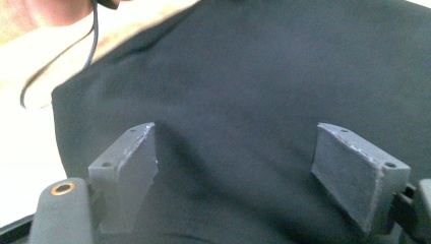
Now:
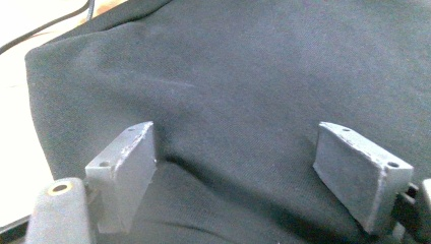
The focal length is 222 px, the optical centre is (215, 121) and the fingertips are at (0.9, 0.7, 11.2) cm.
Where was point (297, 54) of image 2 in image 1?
[285, 70]
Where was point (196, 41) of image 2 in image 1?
[192, 66]
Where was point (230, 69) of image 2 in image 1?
[222, 90]
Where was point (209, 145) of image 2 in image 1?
[207, 151]
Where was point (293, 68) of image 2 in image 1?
[281, 84]
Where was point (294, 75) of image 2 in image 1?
[282, 90]
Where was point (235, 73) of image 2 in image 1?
[226, 93]
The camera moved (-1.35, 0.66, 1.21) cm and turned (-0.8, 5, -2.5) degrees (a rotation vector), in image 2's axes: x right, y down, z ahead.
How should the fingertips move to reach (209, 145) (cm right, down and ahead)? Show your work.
In image 1: (207, 151)
Lens distortion: small
With the camera's turn undone = (207, 151) rotated by (0.8, -5, 2.5) degrees = (186, 147)
Shift in x = 186 - 209 = -23 px
Pixels from centre = 186 - 215 = -29 px
Depth = (focal length · move right - pixels from centre · move ahead) / shift = (222 · (-1.35) - (-29) · 1.21) / (-23) = (-299.7 - (-35.09)) / (-23) = -264.61 / (-23) = 11.5 cm
Right of the camera = (x - centre x) · depth / focal length = (209 - 215) · 11.5 / 222 = -0.3 cm
Down from the camera = (y - centre y) · depth / focal length = (145 - 121) · 11.5 / 222 = 1.2 cm
From the fingertips = (right, down, depth) - fingertips = (-0.3, 1.2, 11.5) - (0.9, 0.7, 11.2) = (-1.2, 0.5, 0.3) cm
Would the fingertips close on that exact spot? yes
